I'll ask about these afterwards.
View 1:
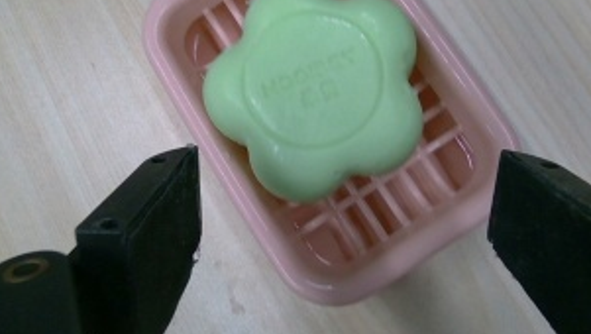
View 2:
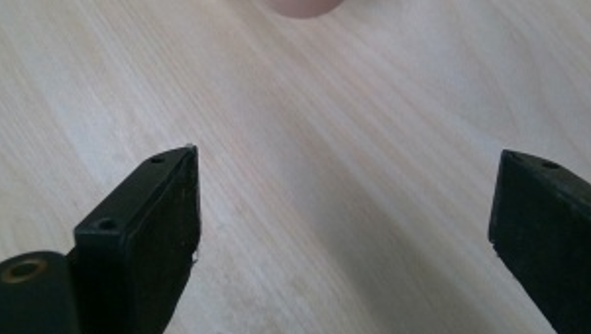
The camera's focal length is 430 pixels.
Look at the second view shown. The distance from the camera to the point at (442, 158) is 149mm.
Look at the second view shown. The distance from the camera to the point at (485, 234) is 145mm.
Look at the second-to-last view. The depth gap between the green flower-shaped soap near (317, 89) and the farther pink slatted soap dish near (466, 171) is 28mm.
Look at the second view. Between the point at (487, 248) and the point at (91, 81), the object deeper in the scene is the point at (91, 81).
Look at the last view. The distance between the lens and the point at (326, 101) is 158mm.
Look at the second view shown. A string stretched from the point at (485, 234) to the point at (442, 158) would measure 29mm.
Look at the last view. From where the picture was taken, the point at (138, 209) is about 71mm away.
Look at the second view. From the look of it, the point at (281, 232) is 156mm from the camera.
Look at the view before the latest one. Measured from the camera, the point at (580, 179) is 79mm away.
